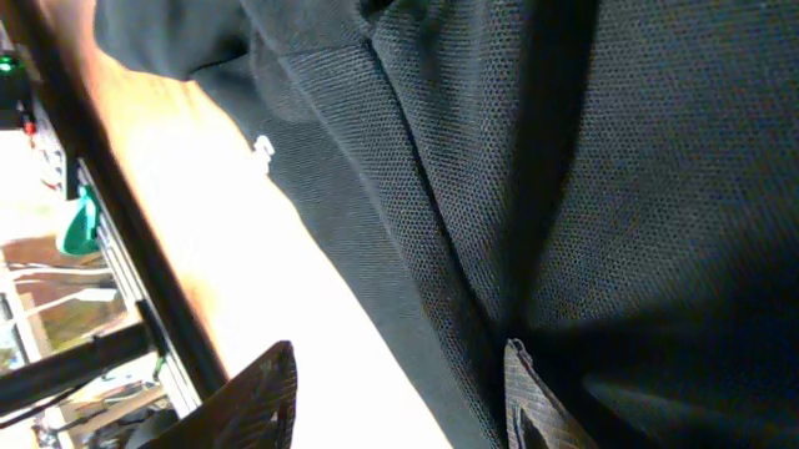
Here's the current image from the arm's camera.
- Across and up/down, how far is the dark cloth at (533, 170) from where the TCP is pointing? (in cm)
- 2.8 cm to the right; 4.6 cm up
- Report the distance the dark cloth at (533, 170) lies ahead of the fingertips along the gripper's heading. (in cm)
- 0.8 cm
